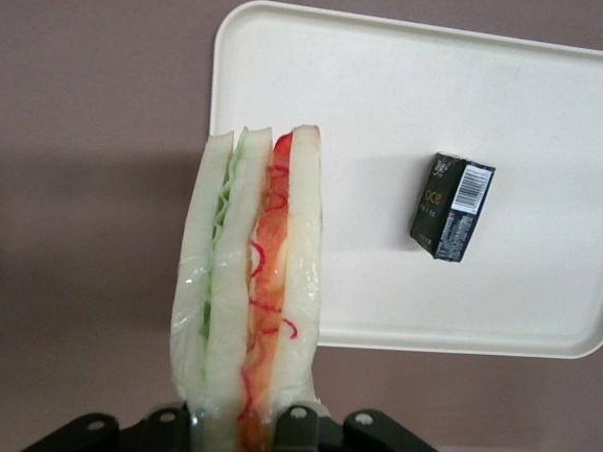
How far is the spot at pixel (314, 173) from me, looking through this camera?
Roughly 6.5 inches

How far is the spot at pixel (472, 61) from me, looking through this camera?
Roughly 12.2 inches

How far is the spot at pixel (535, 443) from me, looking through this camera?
Roughly 16.6 inches

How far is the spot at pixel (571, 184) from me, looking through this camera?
Roughly 13.6 inches

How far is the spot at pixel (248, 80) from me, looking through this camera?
Roughly 11.8 inches

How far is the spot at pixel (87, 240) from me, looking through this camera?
Roughly 12.8 inches

